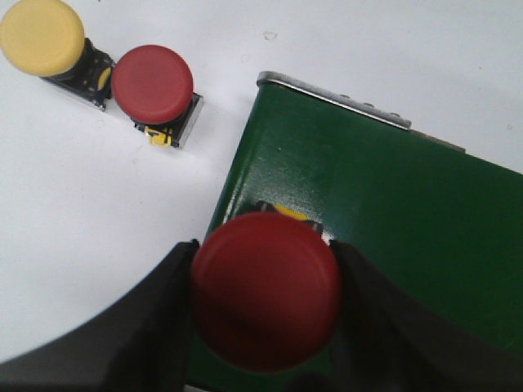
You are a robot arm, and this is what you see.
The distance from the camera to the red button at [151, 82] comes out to 19.2 cm.
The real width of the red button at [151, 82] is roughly 3.8 cm.
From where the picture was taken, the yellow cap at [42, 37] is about 18.9 cm away.
